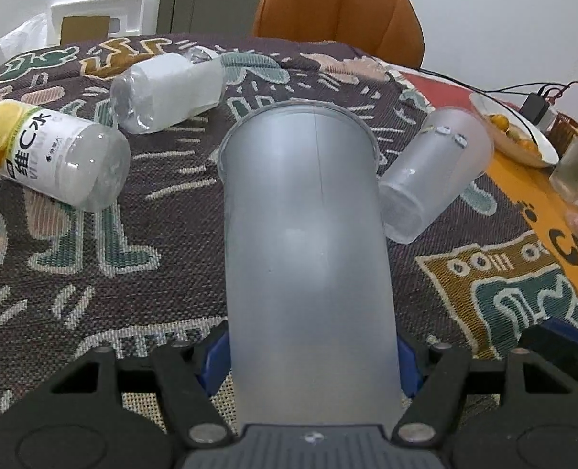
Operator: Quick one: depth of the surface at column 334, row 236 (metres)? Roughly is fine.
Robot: 0.12
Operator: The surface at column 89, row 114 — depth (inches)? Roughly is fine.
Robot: 12
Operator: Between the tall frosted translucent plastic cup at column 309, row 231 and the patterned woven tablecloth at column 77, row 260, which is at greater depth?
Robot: patterned woven tablecloth
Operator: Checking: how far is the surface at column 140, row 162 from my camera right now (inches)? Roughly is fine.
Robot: 11
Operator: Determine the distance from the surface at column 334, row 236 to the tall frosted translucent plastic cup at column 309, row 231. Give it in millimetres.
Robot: 9
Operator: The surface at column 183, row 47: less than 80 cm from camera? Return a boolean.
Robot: true
